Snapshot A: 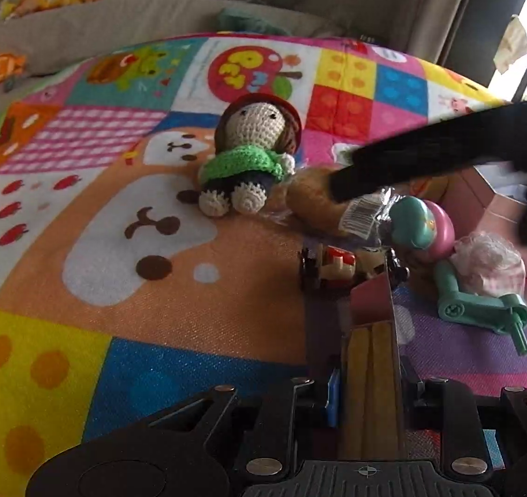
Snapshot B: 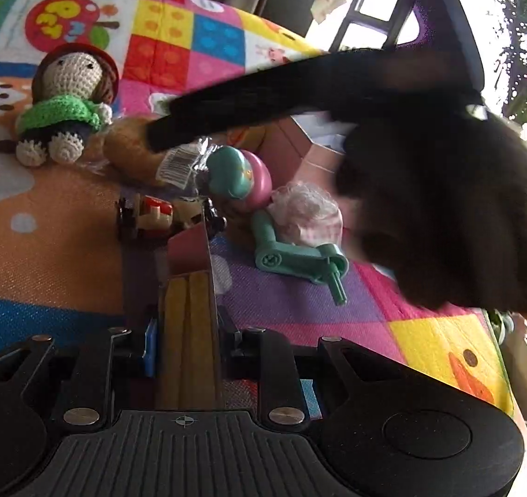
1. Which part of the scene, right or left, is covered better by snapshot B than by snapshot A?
Right
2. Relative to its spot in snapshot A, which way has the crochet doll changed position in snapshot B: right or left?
Left
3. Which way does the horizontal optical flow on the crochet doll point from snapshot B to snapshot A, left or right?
Right
